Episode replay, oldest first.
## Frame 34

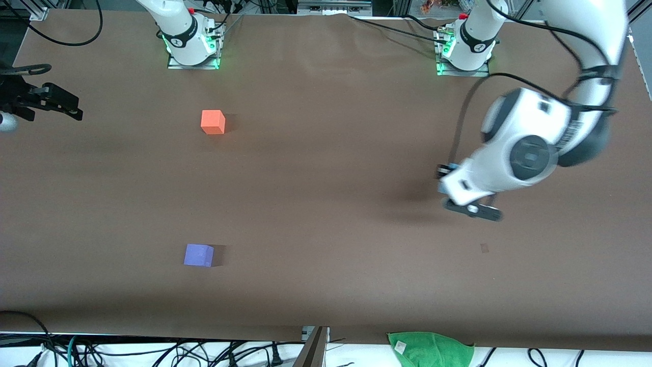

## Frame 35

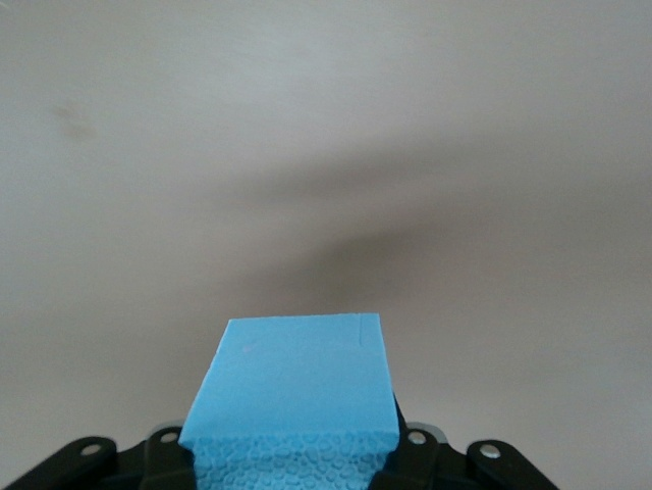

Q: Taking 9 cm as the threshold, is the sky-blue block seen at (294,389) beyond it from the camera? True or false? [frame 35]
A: true
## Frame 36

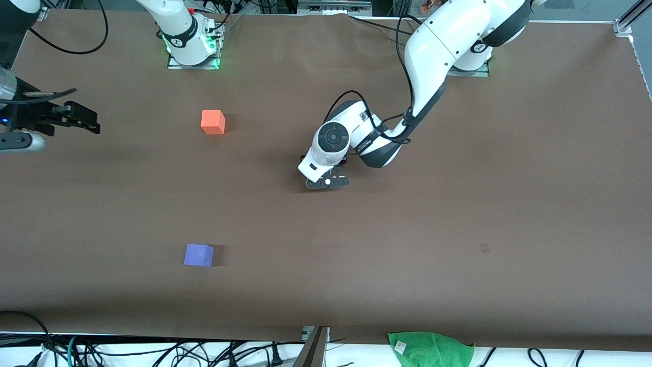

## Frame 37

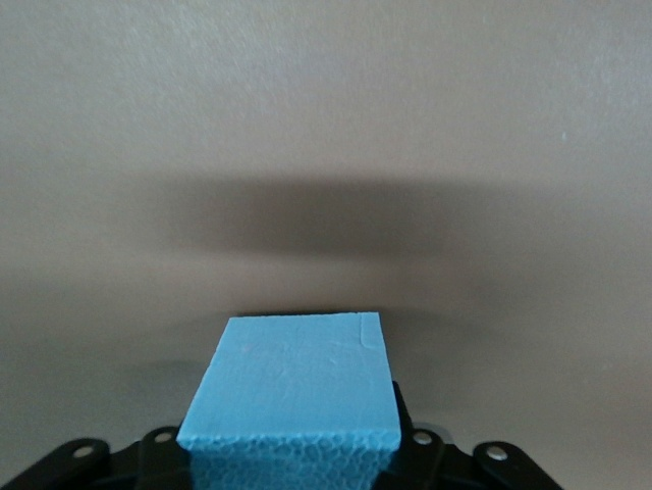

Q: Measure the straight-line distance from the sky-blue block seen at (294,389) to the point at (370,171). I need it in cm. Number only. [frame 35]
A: 25.3
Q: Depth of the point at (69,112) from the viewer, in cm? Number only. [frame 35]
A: 33.0
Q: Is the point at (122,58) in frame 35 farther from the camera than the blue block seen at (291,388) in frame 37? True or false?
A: true
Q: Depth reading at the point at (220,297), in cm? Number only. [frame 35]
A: 39.1
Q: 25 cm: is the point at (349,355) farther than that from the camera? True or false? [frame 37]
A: false
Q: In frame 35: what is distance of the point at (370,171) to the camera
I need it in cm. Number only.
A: 35.2
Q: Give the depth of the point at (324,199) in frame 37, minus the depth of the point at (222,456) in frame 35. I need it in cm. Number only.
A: 4.1
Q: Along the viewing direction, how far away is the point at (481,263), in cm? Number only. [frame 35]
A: 38.5
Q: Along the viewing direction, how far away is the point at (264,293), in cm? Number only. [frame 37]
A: 16.4
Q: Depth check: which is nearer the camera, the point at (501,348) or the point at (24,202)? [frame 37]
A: point at (24,202)
